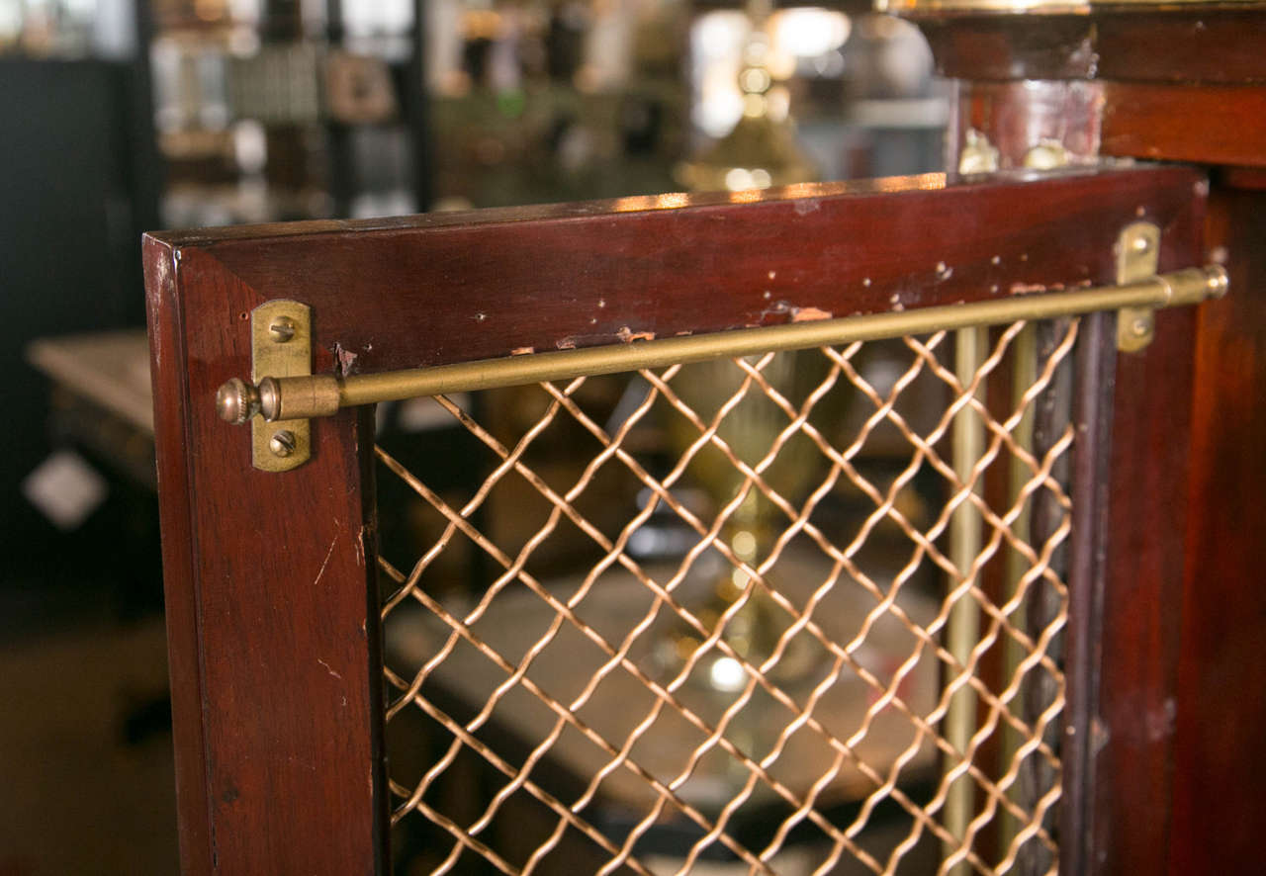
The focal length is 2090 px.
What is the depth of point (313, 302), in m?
0.69
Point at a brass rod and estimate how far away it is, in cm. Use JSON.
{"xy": [715, 342], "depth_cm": 76.1}
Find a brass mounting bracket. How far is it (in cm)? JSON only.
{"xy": [266, 366], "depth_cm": 68.7}
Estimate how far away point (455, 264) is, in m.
0.72
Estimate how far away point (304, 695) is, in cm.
71.6
